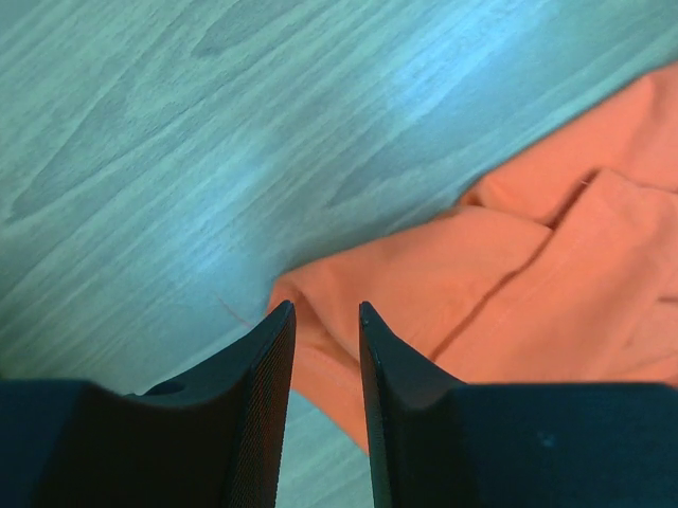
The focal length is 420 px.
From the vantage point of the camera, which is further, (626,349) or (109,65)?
(626,349)

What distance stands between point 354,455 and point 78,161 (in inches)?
8.54

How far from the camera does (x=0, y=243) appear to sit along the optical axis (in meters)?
0.200

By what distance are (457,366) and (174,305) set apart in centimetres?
15.7

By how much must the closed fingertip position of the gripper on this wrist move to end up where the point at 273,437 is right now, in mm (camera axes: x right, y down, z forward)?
(-11, 27, -49)

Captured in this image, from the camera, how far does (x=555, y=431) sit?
0.104 feet

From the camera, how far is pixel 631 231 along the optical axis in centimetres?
22.0

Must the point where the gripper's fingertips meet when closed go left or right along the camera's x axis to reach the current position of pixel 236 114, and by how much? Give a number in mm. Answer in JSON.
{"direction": "left", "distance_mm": 45}

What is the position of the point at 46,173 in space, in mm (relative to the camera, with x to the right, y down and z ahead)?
(-141, -41, 195)

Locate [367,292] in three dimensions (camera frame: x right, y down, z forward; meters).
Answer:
(0.012, 0.016, 0.204)

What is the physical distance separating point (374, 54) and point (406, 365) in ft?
0.541

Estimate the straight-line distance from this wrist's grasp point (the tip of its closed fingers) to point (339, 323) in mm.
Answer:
55

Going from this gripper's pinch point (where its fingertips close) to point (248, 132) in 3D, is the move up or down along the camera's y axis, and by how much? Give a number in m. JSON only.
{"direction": "up", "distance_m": 0.078}

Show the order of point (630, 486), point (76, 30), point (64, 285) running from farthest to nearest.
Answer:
point (64, 285), point (76, 30), point (630, 486)

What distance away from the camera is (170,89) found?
19.3 cm

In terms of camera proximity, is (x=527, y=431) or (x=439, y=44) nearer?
(x=527, y=431)

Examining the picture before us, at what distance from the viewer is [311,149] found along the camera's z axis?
0.675ft

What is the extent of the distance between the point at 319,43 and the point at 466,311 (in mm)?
155

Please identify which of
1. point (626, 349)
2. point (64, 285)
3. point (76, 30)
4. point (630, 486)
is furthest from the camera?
point (626, 349)

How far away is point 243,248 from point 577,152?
183 mm

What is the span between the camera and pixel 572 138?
21.5 cm

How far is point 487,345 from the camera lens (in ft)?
0.763

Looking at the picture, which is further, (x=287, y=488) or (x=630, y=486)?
(x=287, y=488)

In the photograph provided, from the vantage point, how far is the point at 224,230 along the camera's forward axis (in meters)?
0.210

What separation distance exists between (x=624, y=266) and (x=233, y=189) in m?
0.210

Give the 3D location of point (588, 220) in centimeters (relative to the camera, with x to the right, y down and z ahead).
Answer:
(13.0, -2.1, 21.7)

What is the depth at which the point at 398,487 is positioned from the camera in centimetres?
6.3
